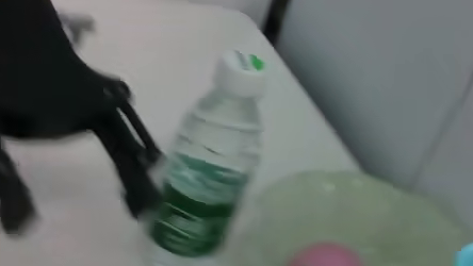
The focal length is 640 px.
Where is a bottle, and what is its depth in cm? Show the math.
Pixel: (214, 159)
Edges: (173, 150), (246, 181)
Apparent span = sqrt((246 - 173)^2 + (181 - 150)^2) = 79 px
True span ≈ 5.3 cm
Depth = focal length * true span / apparent span = 640 * 5.3 / 79 = 42.9 cm
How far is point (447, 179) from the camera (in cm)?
62.5
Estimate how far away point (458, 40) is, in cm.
61.9
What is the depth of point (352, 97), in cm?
77.7
